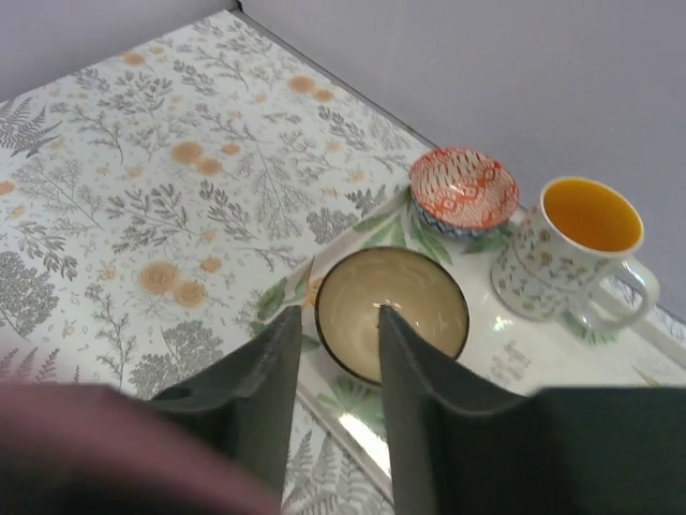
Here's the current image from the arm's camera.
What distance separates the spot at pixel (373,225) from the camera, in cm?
approx. 48.3 centimeters

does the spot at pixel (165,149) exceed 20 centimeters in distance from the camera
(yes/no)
yes

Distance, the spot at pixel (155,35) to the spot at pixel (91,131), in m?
approx. 0.251 meters

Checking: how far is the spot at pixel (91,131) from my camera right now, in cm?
approx. 54.6 centimeters

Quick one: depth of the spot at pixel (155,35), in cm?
approx. 69.1 centimeters

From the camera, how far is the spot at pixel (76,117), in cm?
approx. 55.8 centimeters

